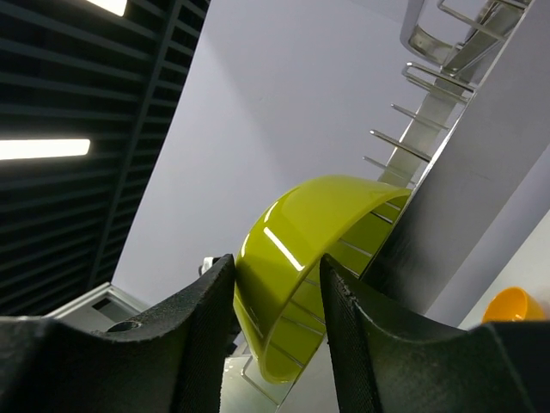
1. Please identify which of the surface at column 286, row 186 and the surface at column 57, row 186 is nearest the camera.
The surface at column 286, row 186
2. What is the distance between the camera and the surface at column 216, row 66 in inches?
Approx. 35 inches
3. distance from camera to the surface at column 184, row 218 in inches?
Approx. 40 inches
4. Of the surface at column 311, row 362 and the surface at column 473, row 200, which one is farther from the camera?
The surface at column 311, row 362
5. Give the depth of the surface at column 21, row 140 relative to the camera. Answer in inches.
Approx. 77 inches
